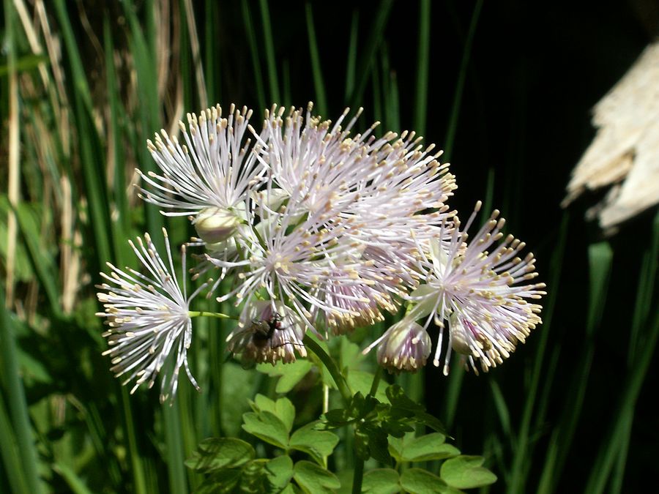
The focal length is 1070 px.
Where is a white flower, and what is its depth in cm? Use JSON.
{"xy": [148, 319], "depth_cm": 13.5}
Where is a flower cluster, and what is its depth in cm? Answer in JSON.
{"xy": [322, 246], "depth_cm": 12.8}
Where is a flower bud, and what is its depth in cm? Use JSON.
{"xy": [404, 347], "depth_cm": 13.2}
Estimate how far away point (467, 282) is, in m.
0.13
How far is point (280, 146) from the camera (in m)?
0.14
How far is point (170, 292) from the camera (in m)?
0.14
